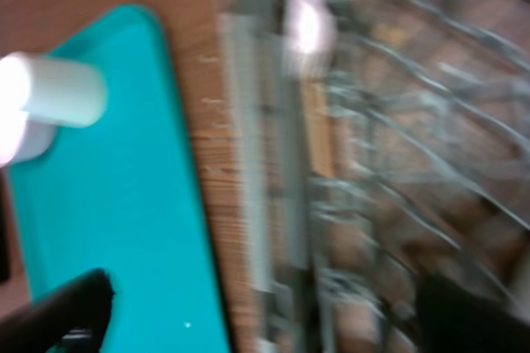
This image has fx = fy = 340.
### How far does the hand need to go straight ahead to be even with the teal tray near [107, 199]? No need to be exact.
11 inches from the fingertips.

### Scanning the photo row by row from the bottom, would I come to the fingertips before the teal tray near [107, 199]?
Yes.

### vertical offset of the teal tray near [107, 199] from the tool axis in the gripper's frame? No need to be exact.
Move the gripper 5 inches down.

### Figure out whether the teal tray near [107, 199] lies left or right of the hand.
My answer: left.

